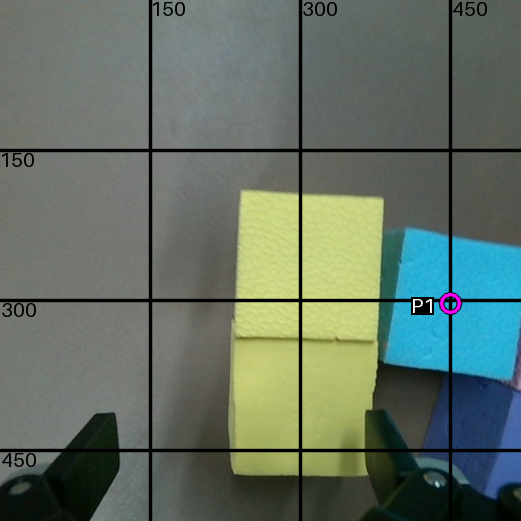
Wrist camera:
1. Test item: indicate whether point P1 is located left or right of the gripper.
right
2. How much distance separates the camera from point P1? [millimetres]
about 175 millimeters
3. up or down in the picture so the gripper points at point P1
up
